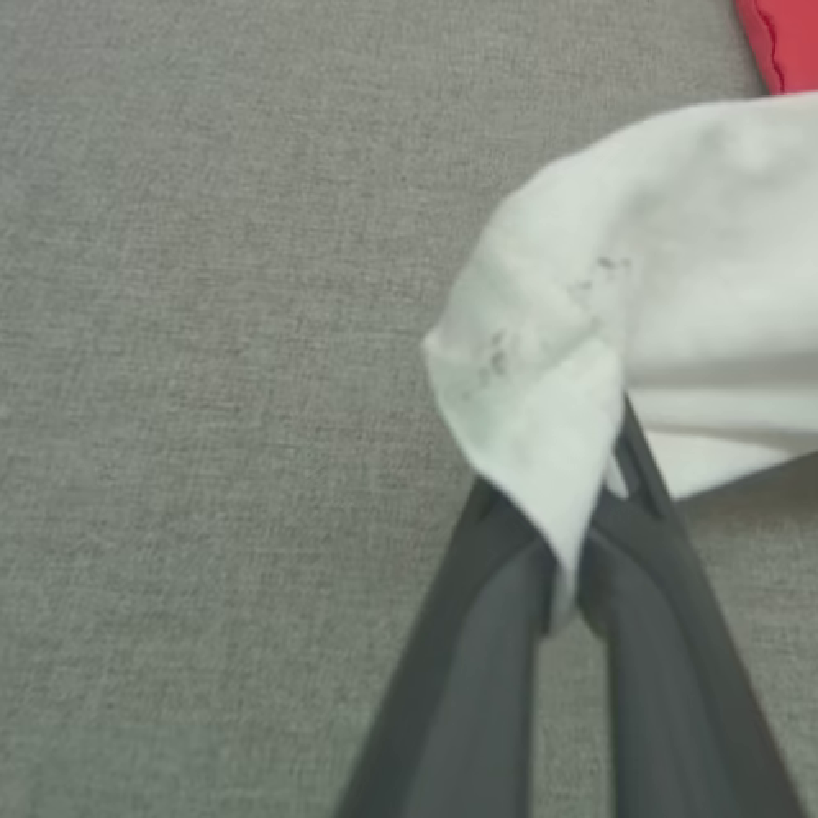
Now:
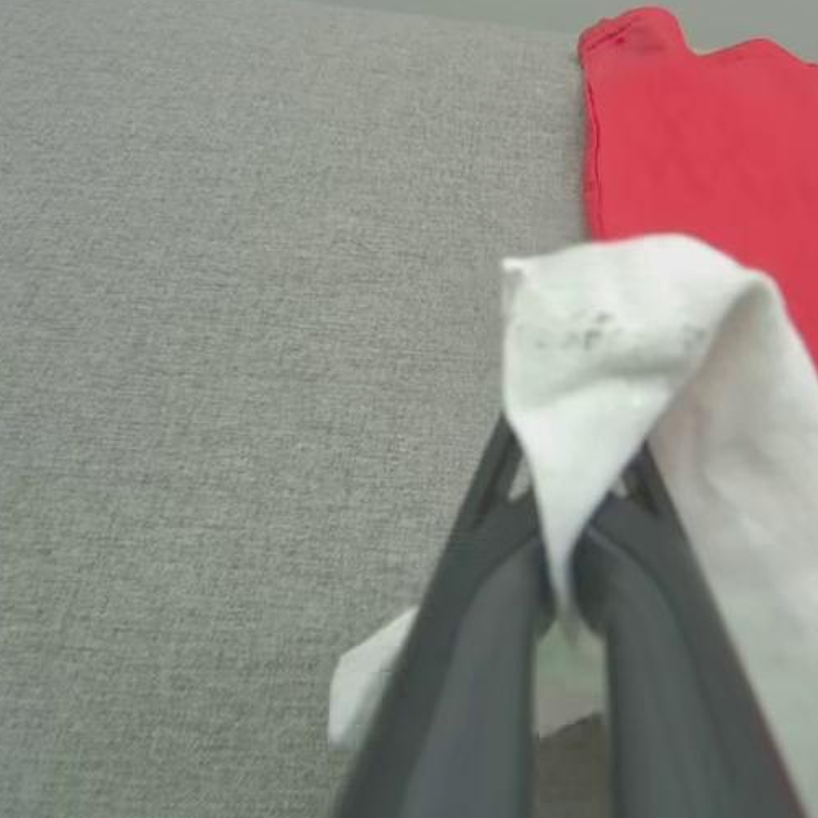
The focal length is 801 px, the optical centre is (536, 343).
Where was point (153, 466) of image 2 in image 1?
[332, 272]
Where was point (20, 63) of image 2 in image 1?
out of view
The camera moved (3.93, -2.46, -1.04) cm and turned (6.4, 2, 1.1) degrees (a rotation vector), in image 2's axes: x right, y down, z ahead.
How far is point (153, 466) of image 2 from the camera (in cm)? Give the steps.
Match in image 1: (332, 272)
Lens distortion: small
Without the rotation = (332, 272) rotated by (-6.4, -2, -1.1) degrees = (302, 366)
Shift in x = 302 − 153 = 149 px
Pixels from centre = 302 − 536 = -234 px
Depth = (focal length × move right − pixels from centre × move ahead) / shift = (801 × 3.93 − (-234) × (-1.04)) / 149 = (3147.93 − 243.36) / 149 = 2904.57 / 149 = 19.5 cm
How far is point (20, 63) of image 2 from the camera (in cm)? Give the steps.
Match in image 1: out of view, so can't triangulate
Estimated depth ≈ 31.1 cm
